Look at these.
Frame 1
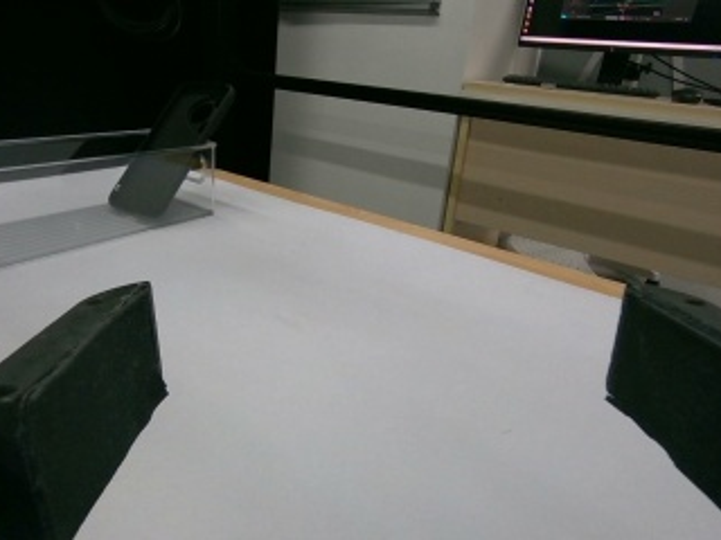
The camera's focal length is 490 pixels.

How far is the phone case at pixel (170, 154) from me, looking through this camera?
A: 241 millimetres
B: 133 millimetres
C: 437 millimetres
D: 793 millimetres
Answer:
C: 437 millimetres
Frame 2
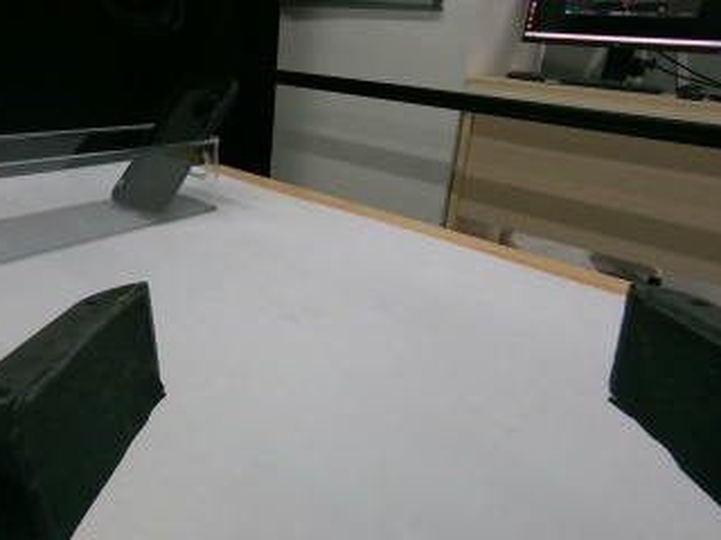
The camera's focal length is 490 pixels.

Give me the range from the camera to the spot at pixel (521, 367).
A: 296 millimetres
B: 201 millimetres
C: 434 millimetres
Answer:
A: 296 millimetres
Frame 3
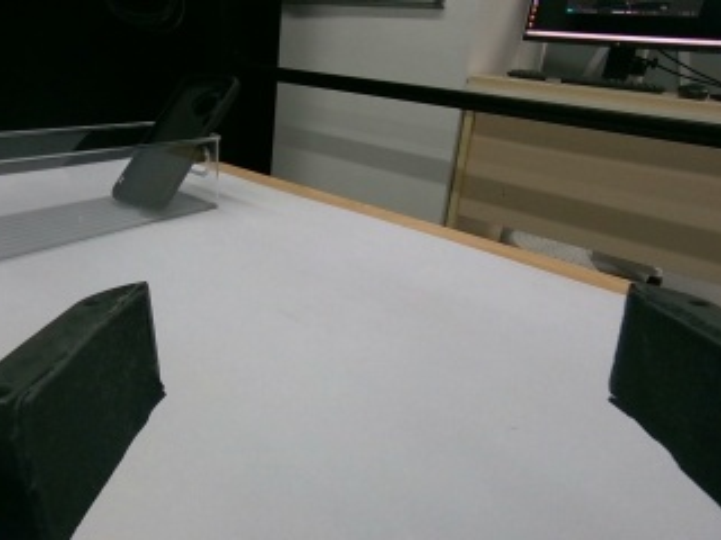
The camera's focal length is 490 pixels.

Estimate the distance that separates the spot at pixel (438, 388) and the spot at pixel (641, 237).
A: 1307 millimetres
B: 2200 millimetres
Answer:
A: 1307 millimetres
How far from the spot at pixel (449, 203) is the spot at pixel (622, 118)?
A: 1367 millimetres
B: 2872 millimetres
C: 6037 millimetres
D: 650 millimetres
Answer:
D: 650 millimetres
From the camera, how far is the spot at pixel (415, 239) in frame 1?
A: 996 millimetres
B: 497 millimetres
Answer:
B: 497 millimetres
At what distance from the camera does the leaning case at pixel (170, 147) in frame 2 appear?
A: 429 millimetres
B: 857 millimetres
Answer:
A: 429 millimetres
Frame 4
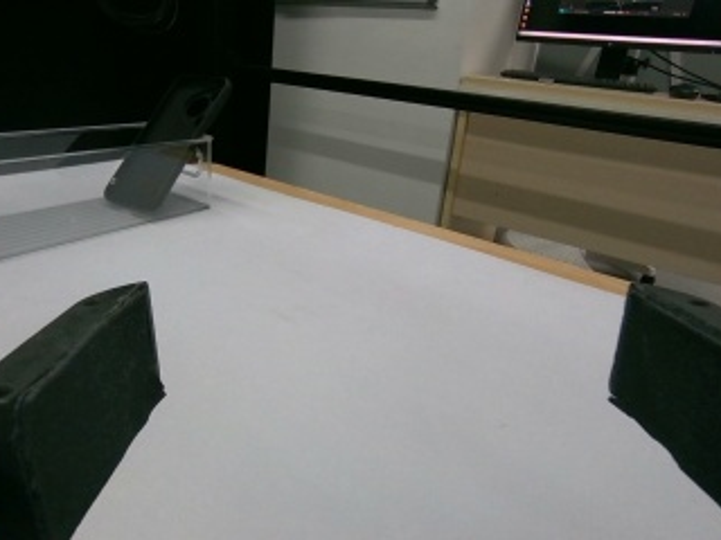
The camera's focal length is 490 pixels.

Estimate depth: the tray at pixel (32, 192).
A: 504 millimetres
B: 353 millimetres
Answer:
B: 353 millimetres
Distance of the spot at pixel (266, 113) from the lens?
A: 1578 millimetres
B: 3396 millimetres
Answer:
A: 1578 millimetres
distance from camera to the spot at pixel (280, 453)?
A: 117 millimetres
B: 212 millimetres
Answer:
B: 212 millimetres
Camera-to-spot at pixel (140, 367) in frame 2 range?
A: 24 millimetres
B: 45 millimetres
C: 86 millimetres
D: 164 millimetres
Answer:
C: 86 millimetres
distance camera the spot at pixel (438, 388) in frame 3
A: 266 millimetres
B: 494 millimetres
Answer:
A: 266 millimetres
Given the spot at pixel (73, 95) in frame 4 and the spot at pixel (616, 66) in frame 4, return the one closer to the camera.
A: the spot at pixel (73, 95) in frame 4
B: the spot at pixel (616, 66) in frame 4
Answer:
A: the spot at pixel (73, 95) in frame 4
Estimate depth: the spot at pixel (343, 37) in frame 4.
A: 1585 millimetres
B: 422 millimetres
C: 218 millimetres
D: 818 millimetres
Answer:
A: 1585 millimetres
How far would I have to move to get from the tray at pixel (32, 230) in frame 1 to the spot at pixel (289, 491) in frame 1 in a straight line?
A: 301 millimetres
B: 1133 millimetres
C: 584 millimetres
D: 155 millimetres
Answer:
A: 301 millimetres
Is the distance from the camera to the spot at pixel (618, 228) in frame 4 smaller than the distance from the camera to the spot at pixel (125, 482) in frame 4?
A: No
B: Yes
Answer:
A: No
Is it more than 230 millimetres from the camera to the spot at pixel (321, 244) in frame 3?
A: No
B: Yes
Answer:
B: Yes
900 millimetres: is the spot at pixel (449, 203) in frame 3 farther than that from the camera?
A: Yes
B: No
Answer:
A: Yes
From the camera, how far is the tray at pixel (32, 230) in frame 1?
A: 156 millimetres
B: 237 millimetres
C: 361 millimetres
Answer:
C: 361 millimetres
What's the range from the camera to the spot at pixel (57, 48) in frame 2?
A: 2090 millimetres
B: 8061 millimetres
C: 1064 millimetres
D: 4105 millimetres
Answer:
C: 1064 millimetres
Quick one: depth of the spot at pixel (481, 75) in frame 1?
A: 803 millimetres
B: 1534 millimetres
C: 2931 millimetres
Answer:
B: 1534 millimetres
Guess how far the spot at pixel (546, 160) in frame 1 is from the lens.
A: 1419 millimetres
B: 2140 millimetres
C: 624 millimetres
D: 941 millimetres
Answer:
A: 1419 millimetres
